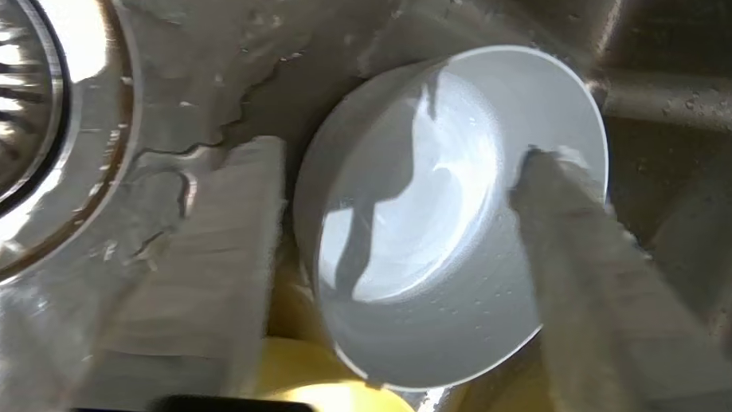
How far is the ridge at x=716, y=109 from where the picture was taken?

8.2 inches

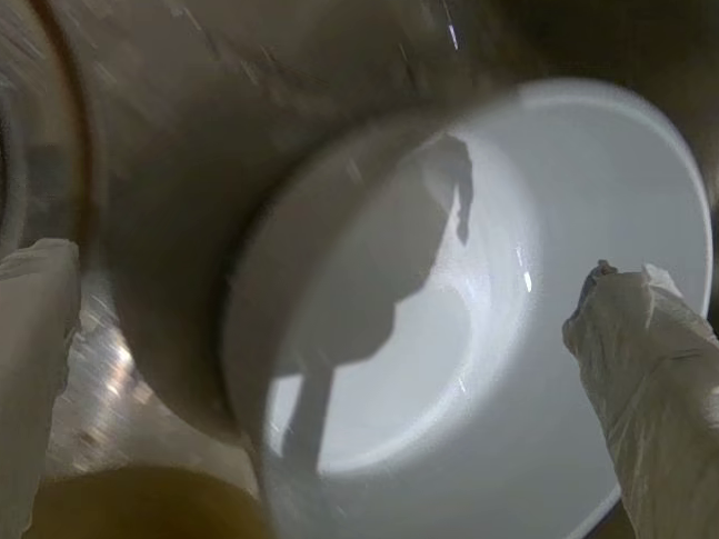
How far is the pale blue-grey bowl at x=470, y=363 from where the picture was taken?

8.6 inches

